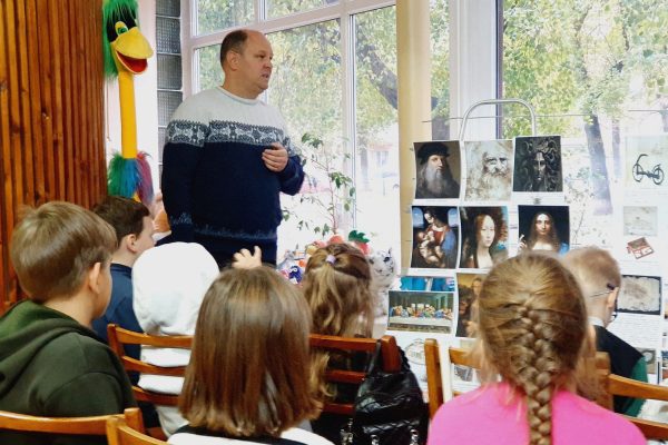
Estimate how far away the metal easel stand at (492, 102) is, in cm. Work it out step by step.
Edges: (460, 123), (536, 118)
Actual size ≈ 27.3 cm
Size in the image = √((536 − 460)² + (123 − 118)²) = 76 px
Focal length ≈ 790 px
Depth = focal length × actual size / size in the image = 790 × 27.3 / 76 = 283.8 cm
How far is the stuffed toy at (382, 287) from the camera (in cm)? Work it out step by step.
Edges: (379, 250), (387, 315)
Actual size ≈ 30.9 cm
Size in the image = √((387 − 379)² + (315 − 250)²) = 65 px
Depth = focal length × actual size / size in the image = 790 × 30.9 / 65 = 375.6 cm
